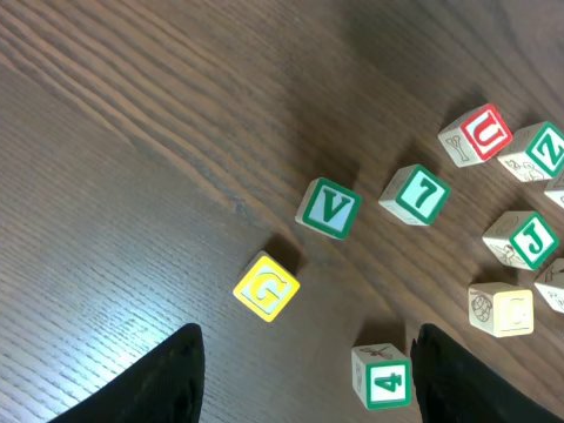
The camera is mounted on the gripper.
Gripper fingertips — closer to the yellow cube at pixel (268, 287) or the green-edged cube at pixel (416, 193)?
(A) the green-edged cube
(B) the yellow cube
(B)

